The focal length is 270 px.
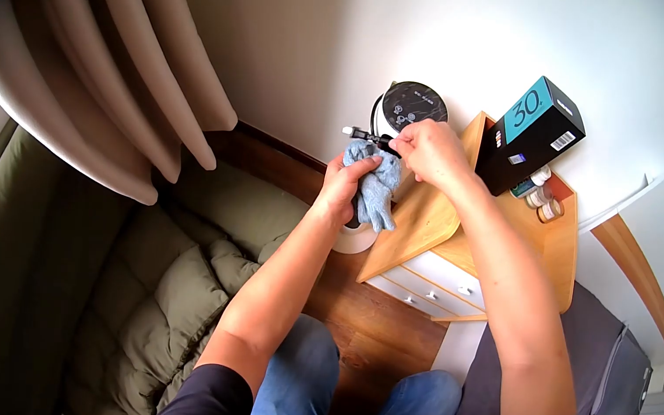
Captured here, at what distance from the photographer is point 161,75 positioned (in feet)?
1.231

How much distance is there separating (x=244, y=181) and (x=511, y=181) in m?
0.690

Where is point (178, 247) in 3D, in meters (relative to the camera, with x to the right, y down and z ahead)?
(-0.436, 0.108, 0.672)

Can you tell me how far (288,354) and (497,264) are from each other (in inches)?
13.09

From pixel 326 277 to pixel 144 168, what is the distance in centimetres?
63.5

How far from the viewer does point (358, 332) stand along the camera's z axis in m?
0.812

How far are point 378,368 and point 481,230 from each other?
70.0 cm

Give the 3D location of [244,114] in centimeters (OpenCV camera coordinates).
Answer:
(-33.1, -35.2, 94.0)

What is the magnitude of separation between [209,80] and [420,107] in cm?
43.7

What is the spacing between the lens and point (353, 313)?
835 millimetres

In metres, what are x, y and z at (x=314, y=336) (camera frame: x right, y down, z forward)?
(-0.031, 0.213, 0.410)

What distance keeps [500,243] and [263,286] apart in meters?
0.301

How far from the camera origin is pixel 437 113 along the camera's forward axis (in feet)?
1.397

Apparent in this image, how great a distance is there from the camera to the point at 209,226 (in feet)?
2.456

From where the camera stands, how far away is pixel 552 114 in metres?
0.285

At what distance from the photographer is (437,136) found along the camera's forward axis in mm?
318

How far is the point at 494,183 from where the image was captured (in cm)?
46.0

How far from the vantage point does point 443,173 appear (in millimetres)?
310
